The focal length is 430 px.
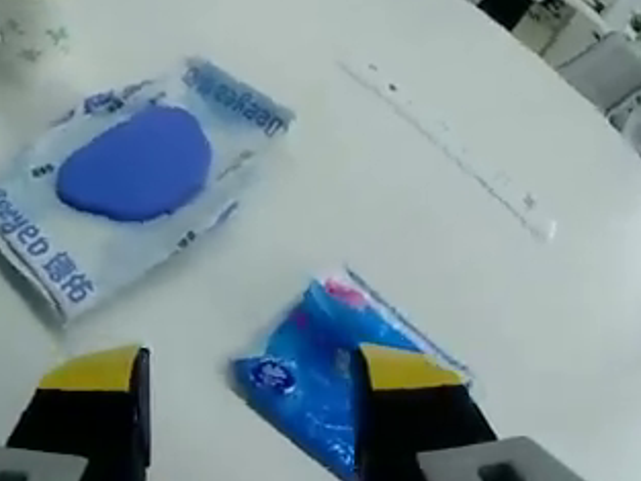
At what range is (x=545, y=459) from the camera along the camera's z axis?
0.065 metres

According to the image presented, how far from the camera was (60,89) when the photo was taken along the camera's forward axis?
265 mm

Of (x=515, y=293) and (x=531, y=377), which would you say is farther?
(x=515, y=293)

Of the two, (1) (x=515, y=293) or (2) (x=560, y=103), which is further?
(2) (x=560, y=103)

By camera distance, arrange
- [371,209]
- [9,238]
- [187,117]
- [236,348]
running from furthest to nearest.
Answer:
[371,209], [187,117], [236,348], [9,238]

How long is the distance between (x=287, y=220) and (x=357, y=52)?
0.270m

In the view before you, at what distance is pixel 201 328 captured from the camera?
22.6 cm

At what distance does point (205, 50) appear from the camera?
0.356m

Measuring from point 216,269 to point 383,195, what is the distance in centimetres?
15.5

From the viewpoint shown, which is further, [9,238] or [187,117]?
[187,117]

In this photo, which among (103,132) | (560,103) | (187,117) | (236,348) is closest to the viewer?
(236,348)

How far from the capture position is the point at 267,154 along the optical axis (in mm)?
313

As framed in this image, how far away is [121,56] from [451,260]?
1.045 feet

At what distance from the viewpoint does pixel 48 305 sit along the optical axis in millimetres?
192

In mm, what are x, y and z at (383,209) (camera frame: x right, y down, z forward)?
(49, -23, 334)

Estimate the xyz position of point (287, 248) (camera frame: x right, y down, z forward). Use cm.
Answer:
(-2.1, 0.5, 27.8)

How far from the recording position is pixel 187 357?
21.4cm

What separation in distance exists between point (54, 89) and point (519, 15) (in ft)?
8.962

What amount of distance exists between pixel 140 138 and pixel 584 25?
9.840 ft

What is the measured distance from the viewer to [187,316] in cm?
22.6

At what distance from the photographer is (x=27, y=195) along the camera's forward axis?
0.677 feet

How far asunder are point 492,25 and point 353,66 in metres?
0.547

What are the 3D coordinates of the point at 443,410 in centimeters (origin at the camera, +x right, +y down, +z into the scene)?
(2.8, 3.8, 8.8)
